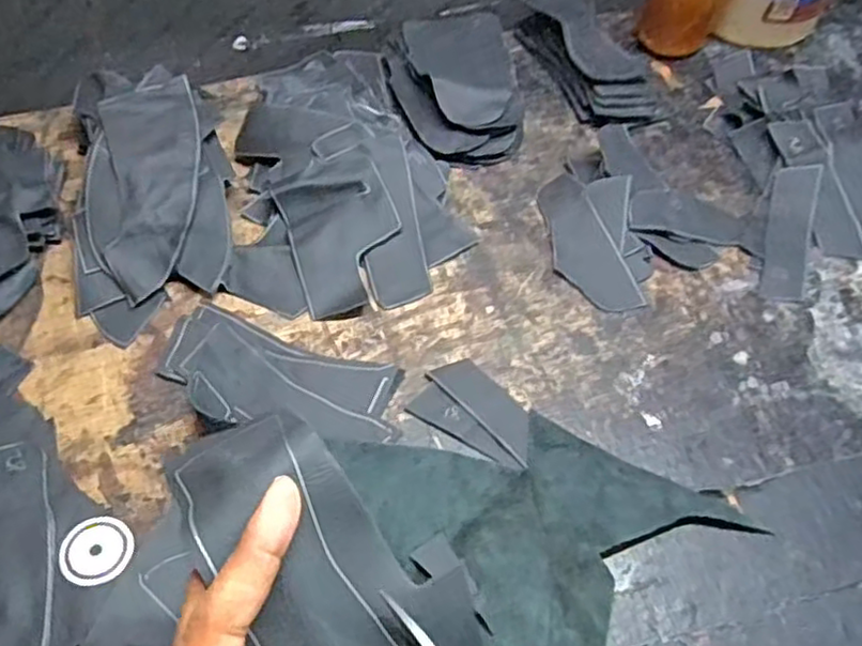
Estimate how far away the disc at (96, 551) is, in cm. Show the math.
Edge pixels: (58, 551), (134, 551)
Actual size: about 4.3 cm
Size in pixels = 134 - 58 = 76 px
Focal length: about 720 px
Depth = focal length * actual size / size in pixels = 720 * 4.3 / 76 = 40.7 cm
